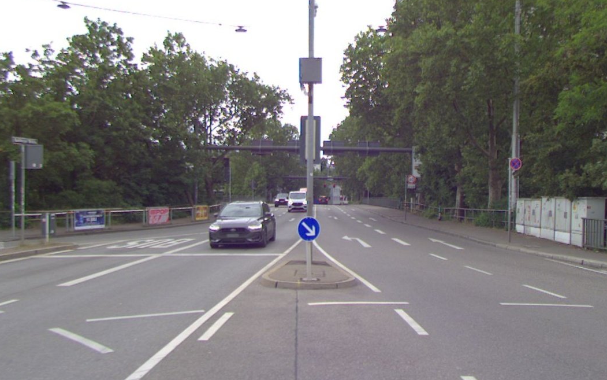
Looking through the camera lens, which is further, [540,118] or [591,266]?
[540,118]

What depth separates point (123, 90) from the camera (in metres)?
40.9

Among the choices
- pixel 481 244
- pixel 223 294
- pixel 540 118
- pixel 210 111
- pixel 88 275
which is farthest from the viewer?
pixel 210 111

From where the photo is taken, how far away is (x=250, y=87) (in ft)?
160

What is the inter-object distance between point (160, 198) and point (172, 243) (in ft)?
70.5

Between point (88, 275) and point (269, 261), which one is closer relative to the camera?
point (88, 275)

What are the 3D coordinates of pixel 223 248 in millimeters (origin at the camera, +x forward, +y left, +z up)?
(16618, 2311, -1650)

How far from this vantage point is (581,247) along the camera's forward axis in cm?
1760

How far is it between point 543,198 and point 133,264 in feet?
54.7

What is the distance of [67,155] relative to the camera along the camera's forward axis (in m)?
30.5

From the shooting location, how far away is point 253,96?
49.5 m

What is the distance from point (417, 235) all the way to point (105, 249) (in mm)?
12268

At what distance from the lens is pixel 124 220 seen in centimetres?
3444

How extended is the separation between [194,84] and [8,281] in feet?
113

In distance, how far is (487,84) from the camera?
77.9 feet

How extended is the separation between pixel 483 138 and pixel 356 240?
14044 millimetres

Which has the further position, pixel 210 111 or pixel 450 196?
pixel 210 111

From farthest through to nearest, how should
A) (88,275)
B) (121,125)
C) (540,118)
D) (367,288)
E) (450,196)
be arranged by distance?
(450,196) → (121,125) → (540,118) → (88,275) → (367,288)

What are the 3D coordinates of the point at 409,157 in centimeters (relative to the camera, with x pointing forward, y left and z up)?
(5197, -961, 285)

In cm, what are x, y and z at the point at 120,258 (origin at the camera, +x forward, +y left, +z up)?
(1437, 454, -165)

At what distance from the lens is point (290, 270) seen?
10.4 metres

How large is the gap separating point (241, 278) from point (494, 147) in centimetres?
2285

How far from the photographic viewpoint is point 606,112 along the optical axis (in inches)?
781
